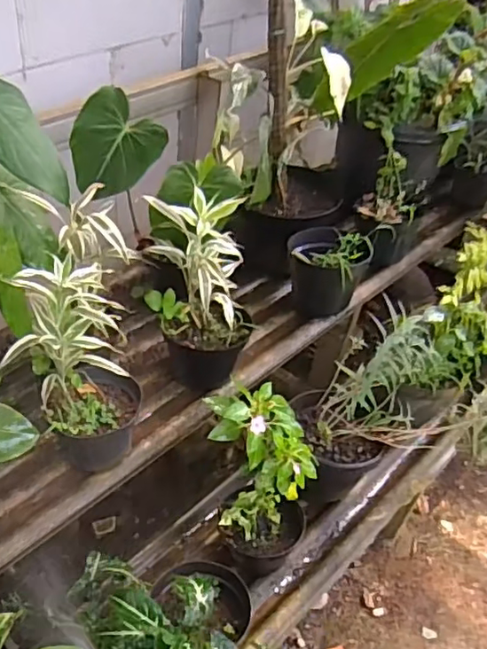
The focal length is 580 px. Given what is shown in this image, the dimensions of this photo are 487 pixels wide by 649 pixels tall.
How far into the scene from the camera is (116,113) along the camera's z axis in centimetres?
111.9

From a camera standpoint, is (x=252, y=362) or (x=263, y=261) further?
(x=263, y=261)

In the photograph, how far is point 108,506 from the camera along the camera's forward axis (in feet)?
6.125

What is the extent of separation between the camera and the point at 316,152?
250.3cm

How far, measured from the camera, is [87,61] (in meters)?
1.764

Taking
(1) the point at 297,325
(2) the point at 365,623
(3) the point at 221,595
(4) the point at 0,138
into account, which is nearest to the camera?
(4) the point at 0,138

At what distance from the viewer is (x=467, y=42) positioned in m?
1.587

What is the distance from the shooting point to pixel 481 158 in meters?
1.994

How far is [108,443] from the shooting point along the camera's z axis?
0.998 m

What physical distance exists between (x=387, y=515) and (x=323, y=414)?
28.4 cm

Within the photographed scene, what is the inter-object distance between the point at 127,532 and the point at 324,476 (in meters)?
0.769

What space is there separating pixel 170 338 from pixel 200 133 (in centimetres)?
68.9

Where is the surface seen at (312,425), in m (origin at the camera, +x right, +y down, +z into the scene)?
(0.157, 0.244, 1.363)

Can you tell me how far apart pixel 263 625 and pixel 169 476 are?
926 mm

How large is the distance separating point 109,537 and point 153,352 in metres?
0.785

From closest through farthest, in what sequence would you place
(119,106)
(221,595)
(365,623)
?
(221,595) < (119,106) < (365,623)

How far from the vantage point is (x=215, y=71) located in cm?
155.3

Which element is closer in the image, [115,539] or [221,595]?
[221,595]

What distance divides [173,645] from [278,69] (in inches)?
47.32

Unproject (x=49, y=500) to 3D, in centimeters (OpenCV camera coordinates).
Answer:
(-33.7, 30.6, 93.4)

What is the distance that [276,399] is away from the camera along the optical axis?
1.060 metres

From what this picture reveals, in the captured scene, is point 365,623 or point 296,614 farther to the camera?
point 365,623

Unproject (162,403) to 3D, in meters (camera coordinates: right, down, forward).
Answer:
(-0.169, 0.169, 1.174)
